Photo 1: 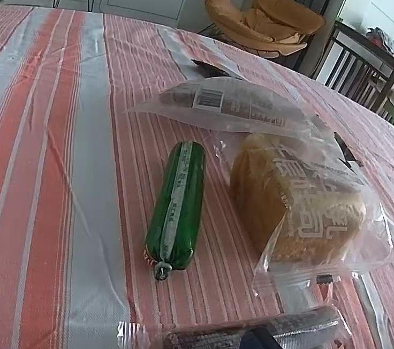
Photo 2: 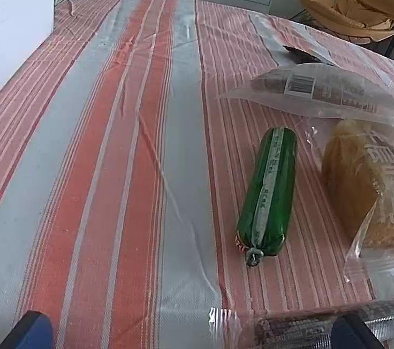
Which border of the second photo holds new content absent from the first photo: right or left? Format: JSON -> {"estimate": "left"}
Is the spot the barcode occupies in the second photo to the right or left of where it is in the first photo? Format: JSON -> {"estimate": "right"}
